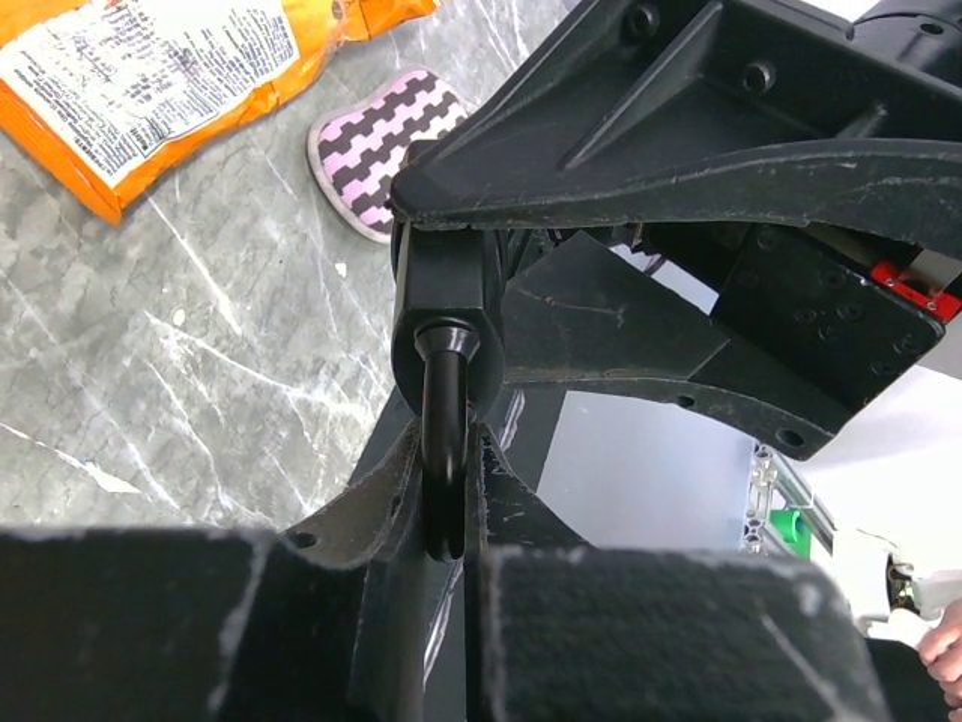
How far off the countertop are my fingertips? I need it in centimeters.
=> approx. 21.2 cm
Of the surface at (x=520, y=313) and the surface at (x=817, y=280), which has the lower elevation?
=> the surface at (x=520, y=313)
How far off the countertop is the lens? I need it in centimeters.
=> approx. 32.5 cm
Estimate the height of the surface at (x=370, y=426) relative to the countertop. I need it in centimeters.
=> approx. 0.0 cm
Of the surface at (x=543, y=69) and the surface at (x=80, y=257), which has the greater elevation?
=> the surface at (x=543, y=69)
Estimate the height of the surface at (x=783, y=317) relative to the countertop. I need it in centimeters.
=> approx. 26.8 cm
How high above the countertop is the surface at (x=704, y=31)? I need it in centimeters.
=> approx. 28.0 cm
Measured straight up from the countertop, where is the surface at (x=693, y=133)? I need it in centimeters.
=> approx. 27.5 cm
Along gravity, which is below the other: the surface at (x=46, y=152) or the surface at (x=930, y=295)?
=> the surface at (x=46, y=152)
